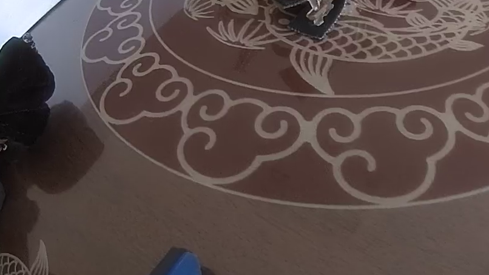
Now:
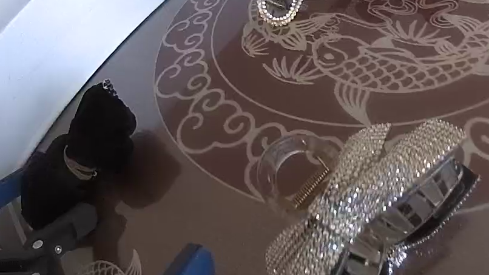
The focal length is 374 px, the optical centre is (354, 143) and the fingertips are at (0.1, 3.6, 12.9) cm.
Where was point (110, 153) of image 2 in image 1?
[22, 116]
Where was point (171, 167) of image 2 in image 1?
[91, 144]
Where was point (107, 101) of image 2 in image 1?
[25, 53]
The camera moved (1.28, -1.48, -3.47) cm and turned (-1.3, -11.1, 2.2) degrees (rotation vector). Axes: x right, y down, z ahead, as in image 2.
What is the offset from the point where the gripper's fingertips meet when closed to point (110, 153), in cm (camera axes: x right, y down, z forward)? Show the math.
In image 1: (22, 116)
Lens distortion: too large to triangulate
Depth by eye ≈ 18.7 cm
Right of the camera ≈ -14.4 cm
Down from the camera ≈ 0.5 cm
From the fingertips = (right, down, depth) − fingertips = (-14.4, 0.5, 18.7) − (0.1, 3.6, 12.9) = (-14.5, -3.1, 5.8) cm
Between the fingers? no
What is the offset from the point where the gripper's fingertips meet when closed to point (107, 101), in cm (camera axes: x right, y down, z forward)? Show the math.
In image 1: (25, 53)
Lens distortion: too large to triangulate
Depth by eye ≈ 18.5 cm
Right of the camera ≈ -14.6 cm
Down from the camera ≈ -2.5 cm
From the fingertips = (right, down, depth) − fingertips = (-14.6, -2.5, 18.5) − (0.1, 3.6, 12.9) = (-14.7, -6.1, 5.6) cm
Between the fingers? no
